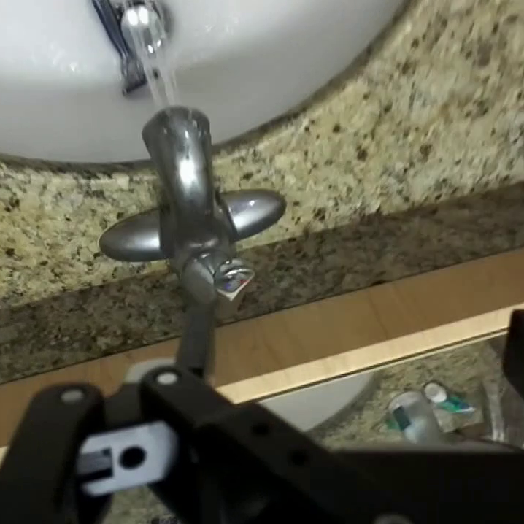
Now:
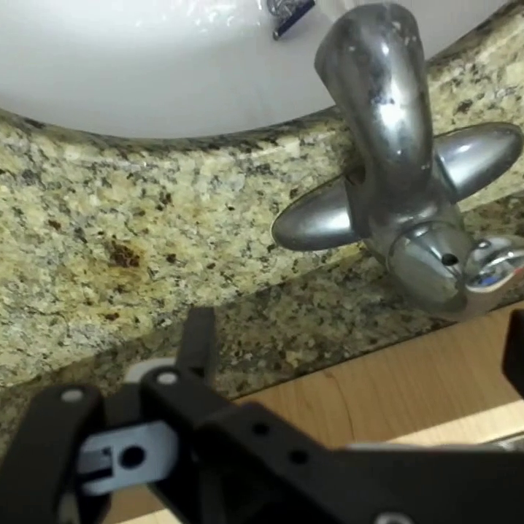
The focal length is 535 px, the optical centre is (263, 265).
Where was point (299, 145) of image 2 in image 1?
[128, 181]
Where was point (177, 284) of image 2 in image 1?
[11, 274]
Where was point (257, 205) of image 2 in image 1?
[90, 220]
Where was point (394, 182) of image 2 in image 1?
[189, 219]
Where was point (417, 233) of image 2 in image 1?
[202, 256]
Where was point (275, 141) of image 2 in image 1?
[110, 175]
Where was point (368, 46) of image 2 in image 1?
[176, 132]
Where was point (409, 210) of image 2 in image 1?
[198, 239]
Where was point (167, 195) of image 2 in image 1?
[16, 201]
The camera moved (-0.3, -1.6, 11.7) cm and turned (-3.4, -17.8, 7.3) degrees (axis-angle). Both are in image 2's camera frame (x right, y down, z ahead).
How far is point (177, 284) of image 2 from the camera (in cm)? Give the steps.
Match in image 1: (11, 274)
Lens distortion: small
With the camera's turn undone = (11, 274) rotated by (3.4, 17.8, -7.3) degrees = (194, 262)
Disparity in y = 262 - 284 = -22 px
Pixels from centre = 262 - 265 = -3 px
Depth = (focal length * move down - pixels from centre * move ahead) / disparity = (535 * (-1.6) - (-3) * 11.7) / (-22) = (-856 - (-35.1)) / (-22) = -820.9 / (-22) = 37.3 cm
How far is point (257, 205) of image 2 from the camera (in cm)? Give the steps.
Match in image 1: (90, 220)
Lens distortion: small
With the camera's turn undone = (90, 220) rotated by (3.4, 17.8, -7.3) degrees = (255, 202)
Disparity in y = 202 - 205 = -3 px, too small to triangulate
Estimated depth ≈ 33.6 cm
